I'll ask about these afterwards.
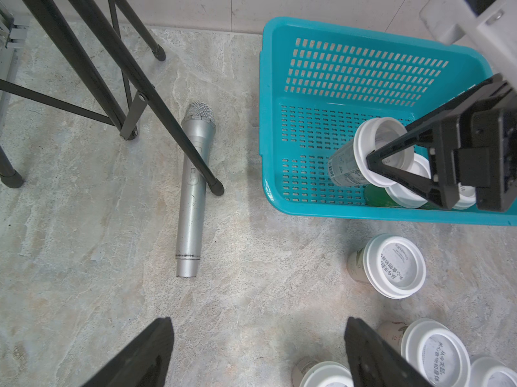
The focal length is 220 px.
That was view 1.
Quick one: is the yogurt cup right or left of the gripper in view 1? right
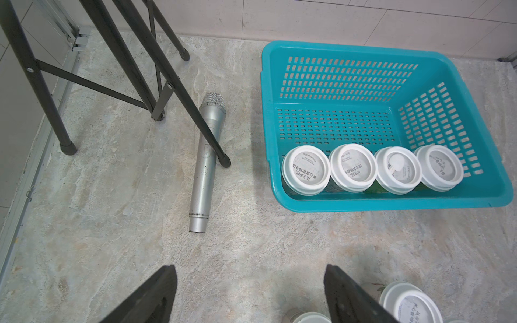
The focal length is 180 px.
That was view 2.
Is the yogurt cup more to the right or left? right
